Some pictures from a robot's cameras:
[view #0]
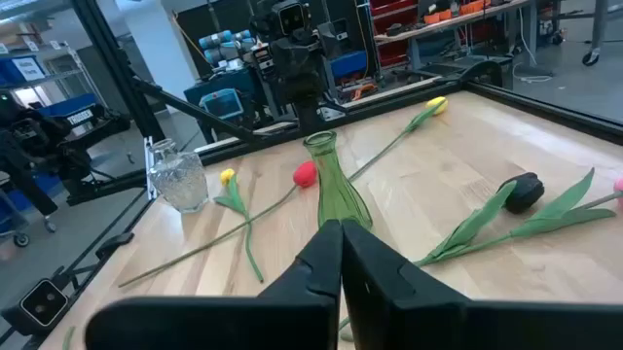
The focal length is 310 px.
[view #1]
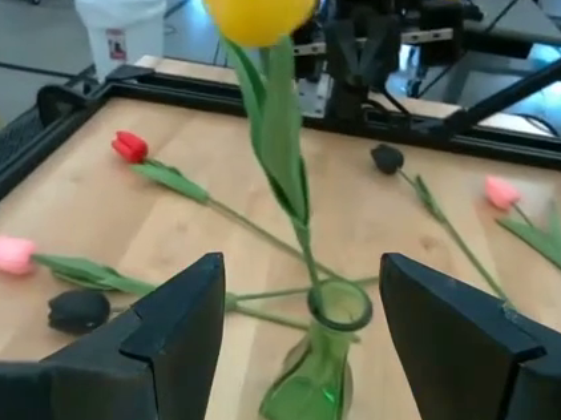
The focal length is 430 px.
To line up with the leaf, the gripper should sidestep left.
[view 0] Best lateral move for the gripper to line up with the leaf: right.
